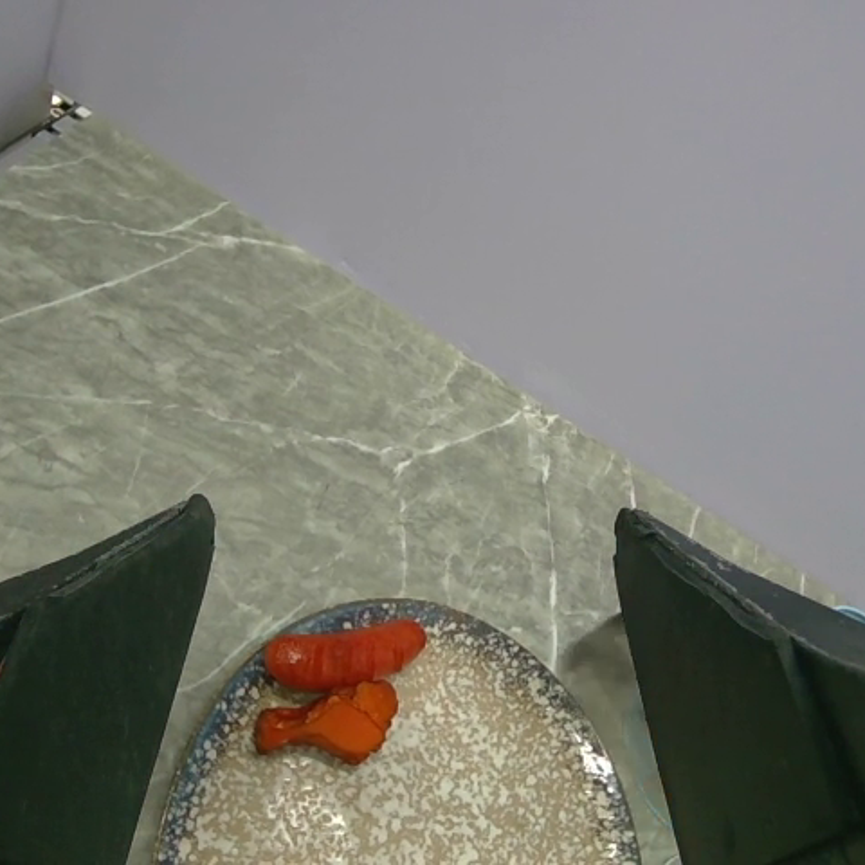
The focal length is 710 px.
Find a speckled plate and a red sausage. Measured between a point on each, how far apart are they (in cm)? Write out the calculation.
Speckled plate: at (491, 770), depth ≈ 40.0 cm
Red sausage: at (307, 662), depth ≈ 34.5 cm
Gap across the image ≈ 12.3 cm
Depth gap = 40.0 − 34.5 = 5.5 cm
Total distance = √(gap across the image² + depth gap²) = √(12.3² + 5.5²) = 13.5 cm
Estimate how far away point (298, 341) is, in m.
0.51
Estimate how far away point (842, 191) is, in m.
0.48
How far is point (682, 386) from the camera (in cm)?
60.6
